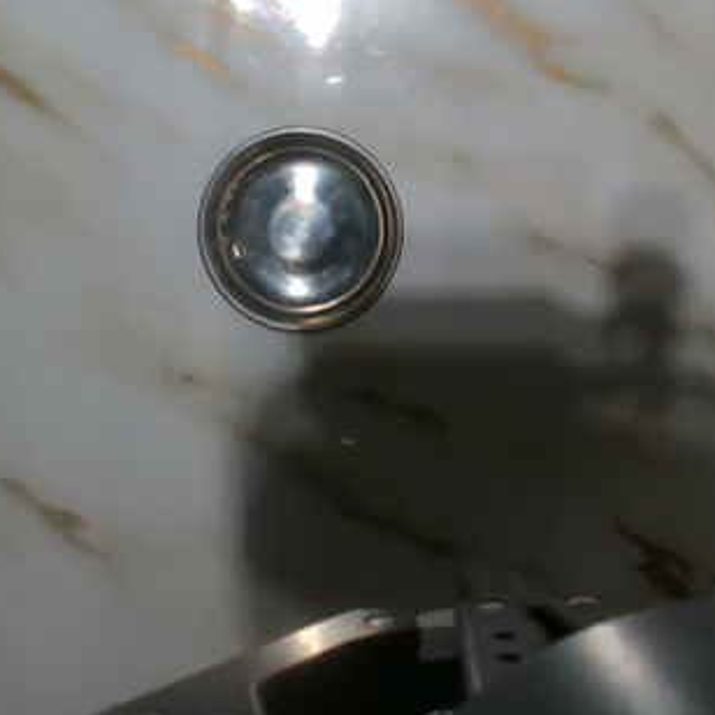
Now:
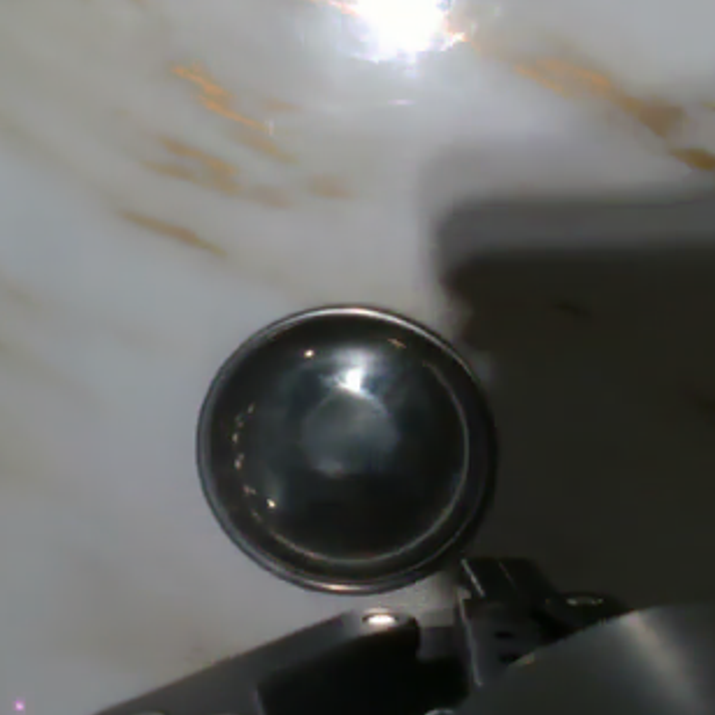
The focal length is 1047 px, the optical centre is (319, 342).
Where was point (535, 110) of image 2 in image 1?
[459, 19]
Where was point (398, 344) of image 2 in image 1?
[345, 163]
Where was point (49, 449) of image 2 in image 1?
[88, 203]
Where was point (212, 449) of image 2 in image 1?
[205, 220]
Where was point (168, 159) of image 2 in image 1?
[210, 9]
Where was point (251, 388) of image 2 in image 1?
[240, 180]
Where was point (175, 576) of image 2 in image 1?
[162, 310]
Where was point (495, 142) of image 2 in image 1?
[430, 37]
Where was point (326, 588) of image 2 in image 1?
[273, 326]
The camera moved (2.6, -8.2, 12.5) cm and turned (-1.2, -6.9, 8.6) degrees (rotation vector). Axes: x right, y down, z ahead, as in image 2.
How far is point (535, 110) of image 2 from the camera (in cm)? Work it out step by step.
In image 1: (459, 19)
Lens distortion: small
Without the rotation = (459, 19) rotated by (1.2, 6.9, -8.6) degrees = (537, -40)
Disparity in y = -40 - 110 = -150 px
Pixels from centre = -40 - 342 = -382 px
Depth = (focal length * move down - pixels from centre * move ahead) / disparity = (1047 * (-8.2) - (-382) * 12.5) / (-150) = (-8585.4 - (-4775)) / (-150) = -3810.4 / (-150) = 25.4 cm
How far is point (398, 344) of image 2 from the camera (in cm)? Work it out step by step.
In image 1: (345, 163)
Lens distortion: small
Without the rotation = (345, 163) rotated by (1.2, 6.9, -8.6) degrees = (443, 127)
Disparity in y = 127 - 344 = -217 px
Pixels from centre = 127 - 342 = -215 px
Depth = (focal length * move down - pixels from centre * move ahead) / disparity = (1047 * (-8.2) - (-215) * 12.5) / (-217) = (-8585.4 - (-2687.5)) / (-217) = -5897.9 / (-217) = 27.2 cm
